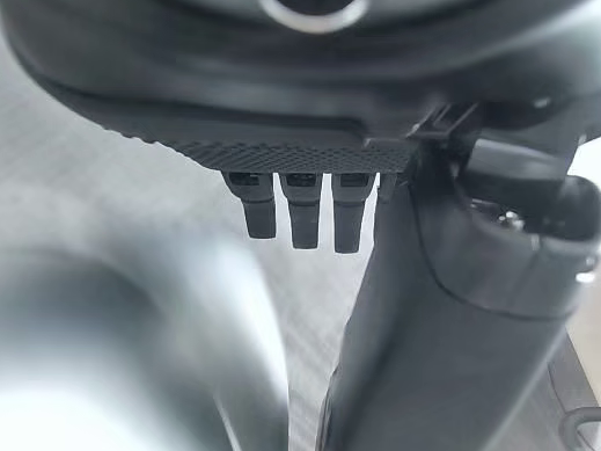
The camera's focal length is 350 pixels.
[INFO] distance from camera to the surface at <418, 142> (millimeters): 67
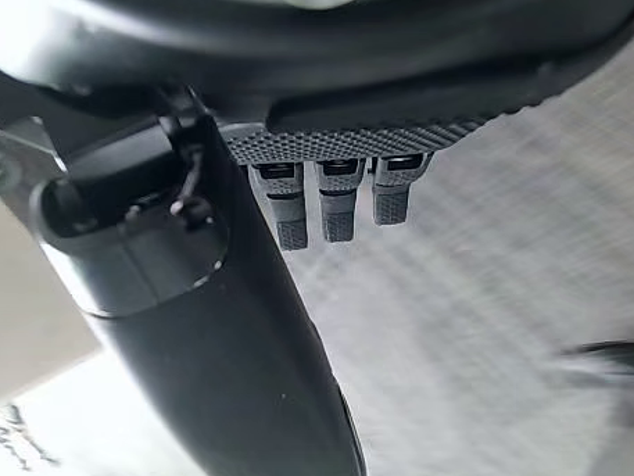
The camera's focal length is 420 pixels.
[INFO] distance from camera to the surface at <181, 113> (millimeters): 67
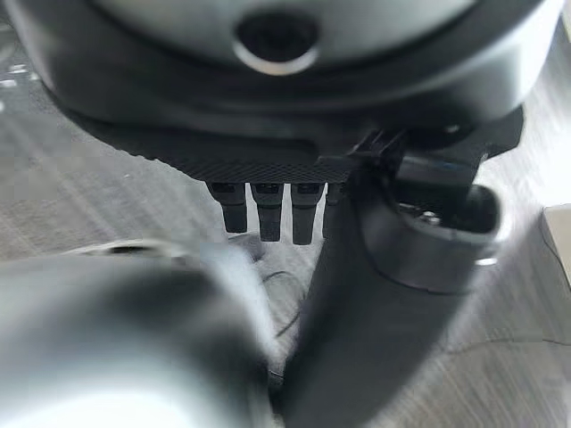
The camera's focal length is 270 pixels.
[INFO] distance from camera to the surface at <469, 298> (millimeters): 70
